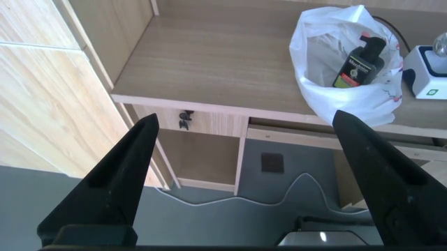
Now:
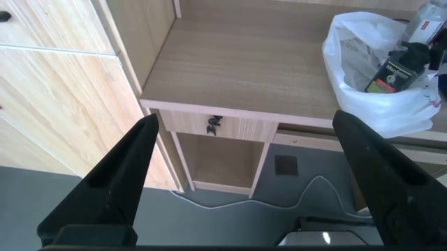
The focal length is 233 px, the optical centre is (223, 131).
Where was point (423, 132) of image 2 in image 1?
[386, 126]
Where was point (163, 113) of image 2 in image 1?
[137, 108]
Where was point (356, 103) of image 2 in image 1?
[316, 96]
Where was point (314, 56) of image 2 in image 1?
[287, 52]
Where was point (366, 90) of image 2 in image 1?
[333, 84]
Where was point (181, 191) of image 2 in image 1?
[167, 188]
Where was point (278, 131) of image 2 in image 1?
[250, 126]
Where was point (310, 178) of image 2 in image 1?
[295, 176]
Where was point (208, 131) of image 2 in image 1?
[181, 126]
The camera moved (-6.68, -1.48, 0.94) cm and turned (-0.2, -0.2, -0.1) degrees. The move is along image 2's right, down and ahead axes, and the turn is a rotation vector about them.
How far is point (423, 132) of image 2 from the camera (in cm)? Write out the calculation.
In image 1: (386, 126)
Lens distortion: small
Without the rotation = (386, 126) rotated by (0.2, 0.2, 0.1) degrees = (387, 125)
Parallax in x = 387 - 423 = -36 px
Pixels from centre = 387 - 223 = 164 px
Depth = (focal length * move right - pixels from centre * move ahead) / parallax = (233 * (-6.68) - 164 * 0.94) / (-36) = (-1556.44 - 154.16) / (-36) = -1710.6 / (-36) = 47.5 cm
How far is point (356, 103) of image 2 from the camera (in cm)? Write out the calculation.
In image 1: (316, 96)
Lens distortion: small
Without the rotation = (316, 96) rotated by (0.2, 0.2, 0.1) degrees = (317, 95)
Parallax in x = 317 - 356 = -39 px
Pixels from centre = 317 - 223 = 94 px
Depth = (focal length * move right - pixels from centre * move ahead) / parallax = (233 * (-6.68) - 94 * 0.94) / (-39) = (-1556.44 - 88.36) / (-39) = -1644.8 / (-39) = 42.2 cm
